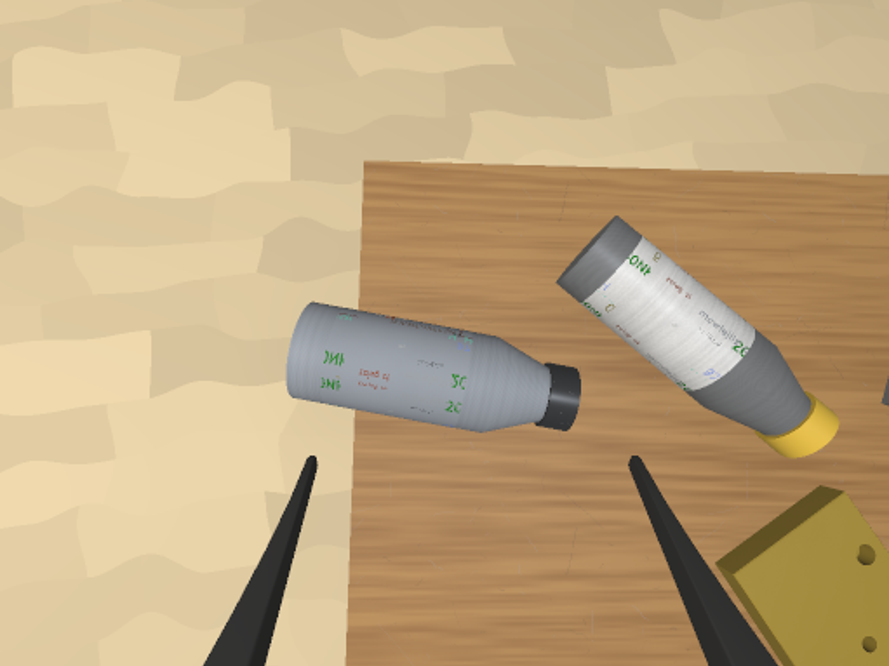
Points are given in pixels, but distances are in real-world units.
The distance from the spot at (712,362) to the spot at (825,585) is 12.3 centimeters.
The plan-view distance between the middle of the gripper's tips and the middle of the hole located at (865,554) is 20.0 centimeters.
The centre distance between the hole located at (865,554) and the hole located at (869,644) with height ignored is 4.0 centimeters.
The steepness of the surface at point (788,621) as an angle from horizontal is 0°.
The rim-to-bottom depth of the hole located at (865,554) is 0.8 centimeters.
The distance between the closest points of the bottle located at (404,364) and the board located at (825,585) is 10.5 centimeters.
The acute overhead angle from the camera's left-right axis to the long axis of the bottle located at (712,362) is 41°.
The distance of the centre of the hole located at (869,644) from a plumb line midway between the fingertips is 21.2 centimeters.
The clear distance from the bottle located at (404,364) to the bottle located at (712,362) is 2.8 centimeters.
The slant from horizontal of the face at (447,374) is 0°.
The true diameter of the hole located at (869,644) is 0.7 centimeters.
